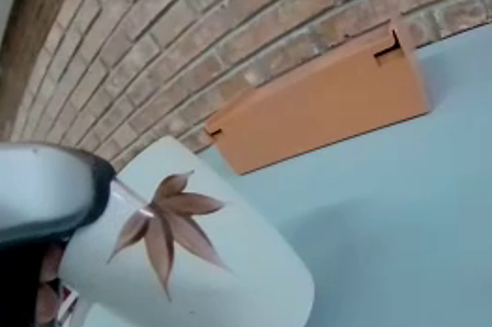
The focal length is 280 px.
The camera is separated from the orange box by 230 mm.
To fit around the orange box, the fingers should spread 80 mm.
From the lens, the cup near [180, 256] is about 105 mm away.
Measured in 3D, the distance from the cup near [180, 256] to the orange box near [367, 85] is 208 mm.
